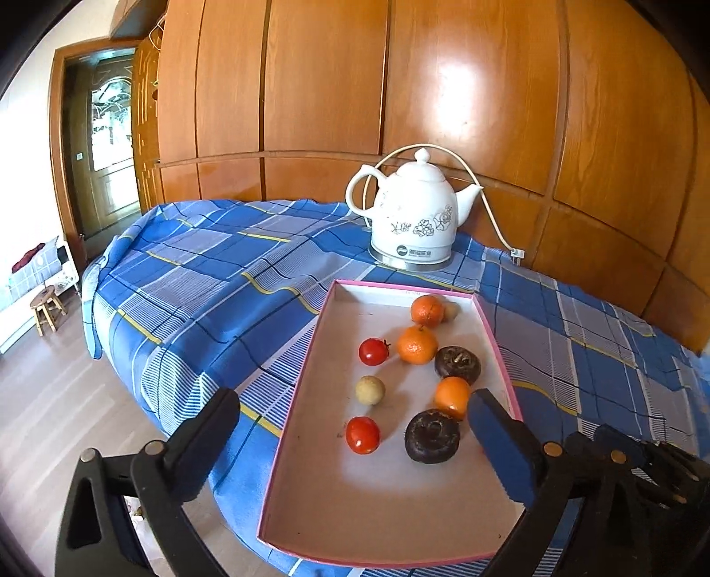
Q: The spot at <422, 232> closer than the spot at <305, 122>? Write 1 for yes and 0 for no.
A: 1
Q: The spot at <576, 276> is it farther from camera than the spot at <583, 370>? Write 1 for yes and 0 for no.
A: 1
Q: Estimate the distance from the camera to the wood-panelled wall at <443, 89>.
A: ~40.4 cm
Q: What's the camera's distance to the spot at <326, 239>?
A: ~49.5 cm
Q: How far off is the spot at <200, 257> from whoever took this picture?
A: ~46.0 cm
